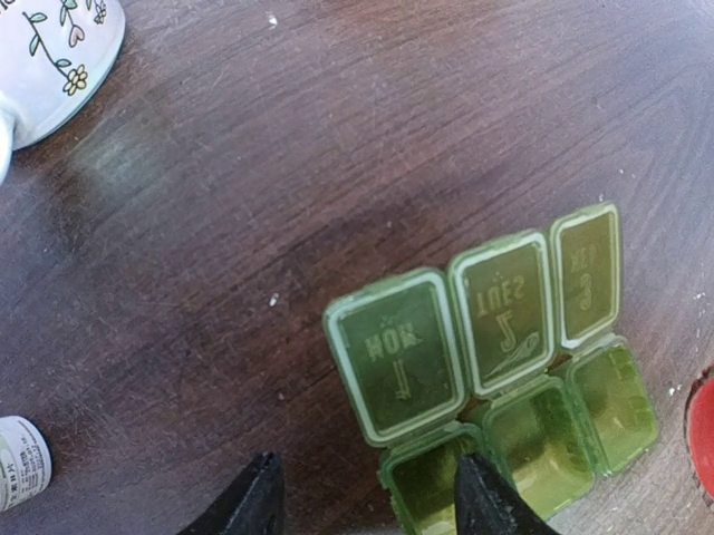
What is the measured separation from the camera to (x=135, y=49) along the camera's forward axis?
117 mm

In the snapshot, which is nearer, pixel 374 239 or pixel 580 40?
pixel 374 239

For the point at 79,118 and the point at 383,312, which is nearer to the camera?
the point at 383,312

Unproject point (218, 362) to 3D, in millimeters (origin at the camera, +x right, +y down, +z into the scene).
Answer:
(-44, 25, 104)

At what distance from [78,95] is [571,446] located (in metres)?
0.203

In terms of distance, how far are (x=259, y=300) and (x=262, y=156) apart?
0.047 meters

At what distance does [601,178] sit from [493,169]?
5.3 centimetres

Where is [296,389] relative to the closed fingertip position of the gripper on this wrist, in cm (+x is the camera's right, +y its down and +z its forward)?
(-2.2, -2.0, 1.3)

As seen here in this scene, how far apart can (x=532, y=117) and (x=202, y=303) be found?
0.139m

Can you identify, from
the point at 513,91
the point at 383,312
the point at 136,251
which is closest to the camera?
the point at 383,312

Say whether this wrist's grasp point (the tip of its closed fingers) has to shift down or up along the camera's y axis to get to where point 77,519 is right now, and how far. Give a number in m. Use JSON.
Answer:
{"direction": "down", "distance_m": 0.033}

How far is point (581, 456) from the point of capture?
89 mm

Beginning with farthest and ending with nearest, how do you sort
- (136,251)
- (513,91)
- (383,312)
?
(513,91) → (136,251) → (383,312)

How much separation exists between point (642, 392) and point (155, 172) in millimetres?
172

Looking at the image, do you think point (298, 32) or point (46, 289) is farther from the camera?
point (298, 32)

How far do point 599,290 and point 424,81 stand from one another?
96 millimetres

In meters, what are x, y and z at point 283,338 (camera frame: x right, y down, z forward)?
(-0.024, 0.017, 0.108)

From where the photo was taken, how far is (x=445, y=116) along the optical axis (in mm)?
126

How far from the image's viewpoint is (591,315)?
96mm

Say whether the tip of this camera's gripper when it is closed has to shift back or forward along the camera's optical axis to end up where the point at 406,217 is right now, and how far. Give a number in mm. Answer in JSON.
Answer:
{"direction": "forward", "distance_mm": 25}

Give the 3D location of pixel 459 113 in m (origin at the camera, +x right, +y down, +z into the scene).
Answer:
(0.034, -0.061, 0.127)

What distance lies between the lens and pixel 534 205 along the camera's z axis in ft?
0.409

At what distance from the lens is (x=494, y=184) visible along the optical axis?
0.124 meters

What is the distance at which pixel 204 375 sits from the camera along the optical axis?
0.103 meters

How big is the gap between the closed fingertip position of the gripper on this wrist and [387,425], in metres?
0.020

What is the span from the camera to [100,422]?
0.095m

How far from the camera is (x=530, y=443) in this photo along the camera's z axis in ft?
0.299
